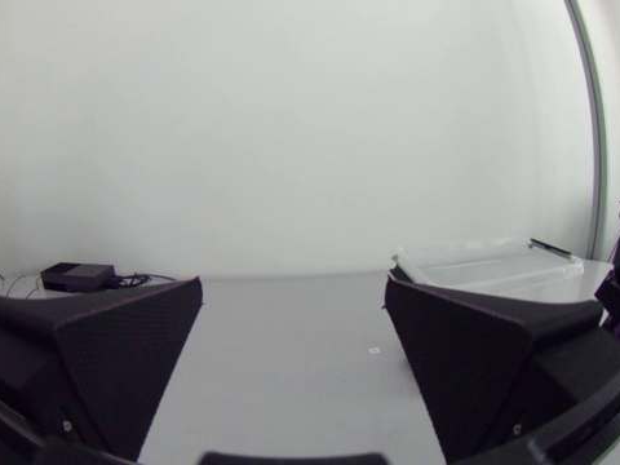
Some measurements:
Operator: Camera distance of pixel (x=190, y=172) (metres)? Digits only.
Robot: 0.746
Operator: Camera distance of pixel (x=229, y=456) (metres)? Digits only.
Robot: 0.251
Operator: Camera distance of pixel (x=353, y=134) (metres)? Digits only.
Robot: 0.767
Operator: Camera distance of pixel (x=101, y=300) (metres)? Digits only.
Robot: 0.060
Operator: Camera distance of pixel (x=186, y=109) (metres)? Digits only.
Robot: 0.708
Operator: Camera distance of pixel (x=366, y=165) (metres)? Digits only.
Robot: 0.788
